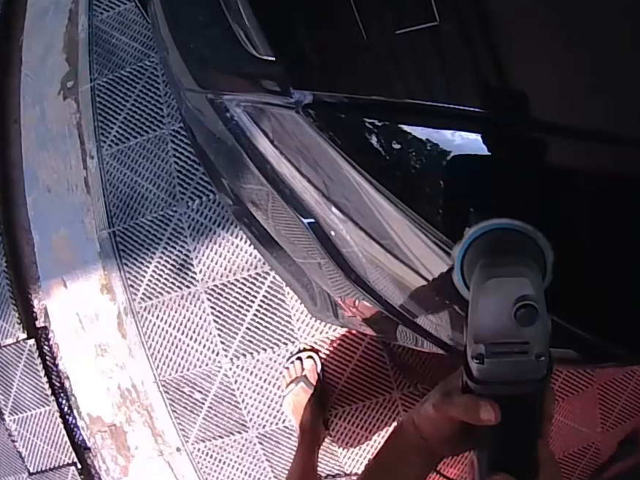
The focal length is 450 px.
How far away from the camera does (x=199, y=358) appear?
1106 millimetres

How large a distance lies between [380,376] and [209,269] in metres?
0.510

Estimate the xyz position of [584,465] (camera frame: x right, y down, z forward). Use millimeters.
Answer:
(800, 719, 1101)

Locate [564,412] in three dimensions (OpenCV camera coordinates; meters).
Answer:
(0.697, 0.507, 1.097)

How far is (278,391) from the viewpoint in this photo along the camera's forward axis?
1.080 metres

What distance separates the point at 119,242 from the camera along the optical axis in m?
1.085

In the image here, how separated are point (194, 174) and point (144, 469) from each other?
82.8cm

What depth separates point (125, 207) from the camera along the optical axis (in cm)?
108.3

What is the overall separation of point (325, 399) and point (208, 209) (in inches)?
21.61

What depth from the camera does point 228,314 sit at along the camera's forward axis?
109.9 cm

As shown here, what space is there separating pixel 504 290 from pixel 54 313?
123.7cm

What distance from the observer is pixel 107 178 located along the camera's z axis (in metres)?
1.080

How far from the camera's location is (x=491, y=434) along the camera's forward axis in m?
0.320

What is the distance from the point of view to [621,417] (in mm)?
1108

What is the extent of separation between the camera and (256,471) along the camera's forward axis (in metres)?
1.104

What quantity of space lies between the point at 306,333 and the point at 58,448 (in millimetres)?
882

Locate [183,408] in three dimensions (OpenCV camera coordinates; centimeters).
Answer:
(-38.4, 42.9, 110.3)
